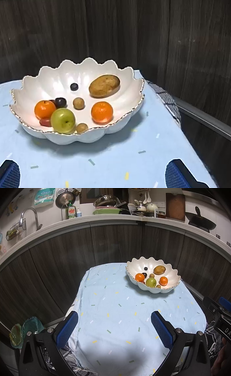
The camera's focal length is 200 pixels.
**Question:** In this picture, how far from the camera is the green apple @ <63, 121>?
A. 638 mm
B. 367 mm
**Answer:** B

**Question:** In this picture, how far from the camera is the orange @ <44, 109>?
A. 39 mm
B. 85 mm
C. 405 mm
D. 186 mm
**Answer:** C

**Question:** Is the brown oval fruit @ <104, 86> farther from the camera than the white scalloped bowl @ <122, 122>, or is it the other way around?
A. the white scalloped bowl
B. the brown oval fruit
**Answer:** B

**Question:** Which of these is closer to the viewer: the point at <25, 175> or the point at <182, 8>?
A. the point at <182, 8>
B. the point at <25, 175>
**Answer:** B

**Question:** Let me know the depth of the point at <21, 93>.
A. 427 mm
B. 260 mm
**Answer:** A

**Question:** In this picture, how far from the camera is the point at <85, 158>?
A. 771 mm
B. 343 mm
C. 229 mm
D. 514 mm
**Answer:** B

